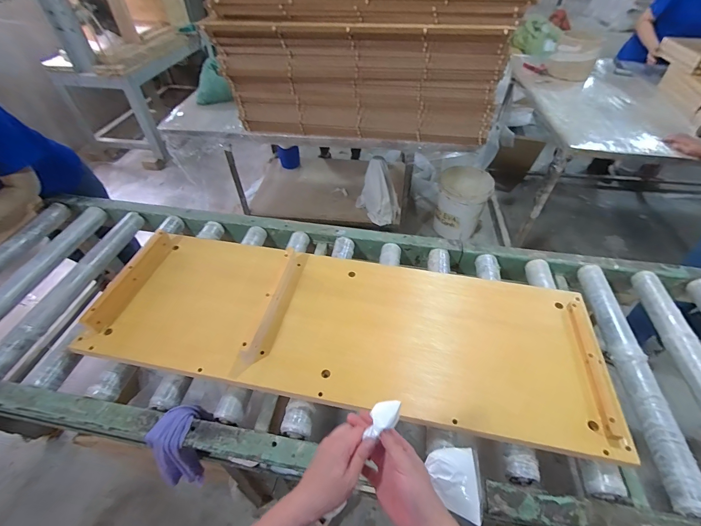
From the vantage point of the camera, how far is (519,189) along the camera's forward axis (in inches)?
98.09

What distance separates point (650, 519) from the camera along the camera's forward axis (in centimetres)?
56.6

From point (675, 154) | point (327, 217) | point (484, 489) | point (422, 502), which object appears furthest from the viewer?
point (327, 217)

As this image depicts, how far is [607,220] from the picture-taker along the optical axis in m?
2.243

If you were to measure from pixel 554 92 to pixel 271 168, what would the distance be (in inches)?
72.96

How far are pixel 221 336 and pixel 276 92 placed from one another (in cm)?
113.3

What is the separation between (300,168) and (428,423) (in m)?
2.153

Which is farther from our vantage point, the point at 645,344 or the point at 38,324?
the point at 645,344

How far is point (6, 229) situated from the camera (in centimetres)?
95.8

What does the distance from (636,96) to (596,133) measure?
19.97 inches

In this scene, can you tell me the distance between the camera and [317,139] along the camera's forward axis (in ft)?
5.211

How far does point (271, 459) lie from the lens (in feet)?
2.061

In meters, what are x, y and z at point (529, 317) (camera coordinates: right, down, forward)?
(0.448, 0.135, 0.822)

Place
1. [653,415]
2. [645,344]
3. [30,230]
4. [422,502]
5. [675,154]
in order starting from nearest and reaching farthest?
[422,502]
[653,415]
[30,230]
[675,154]
[645,344]

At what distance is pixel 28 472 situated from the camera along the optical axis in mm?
1145

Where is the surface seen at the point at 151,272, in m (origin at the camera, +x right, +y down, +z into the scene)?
(-0.533, 0.025, 0.878)

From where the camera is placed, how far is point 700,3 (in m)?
1.663

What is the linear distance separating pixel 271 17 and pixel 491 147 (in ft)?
5.629

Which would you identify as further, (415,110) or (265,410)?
(415,110)

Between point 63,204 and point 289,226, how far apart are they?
0.781 metres

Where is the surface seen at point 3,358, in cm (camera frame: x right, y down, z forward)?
(-78.7, 21.5, 74.4)

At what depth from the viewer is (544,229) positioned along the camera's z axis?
220.5 centimetres

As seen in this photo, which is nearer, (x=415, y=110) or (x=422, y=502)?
(x=422, y=502)
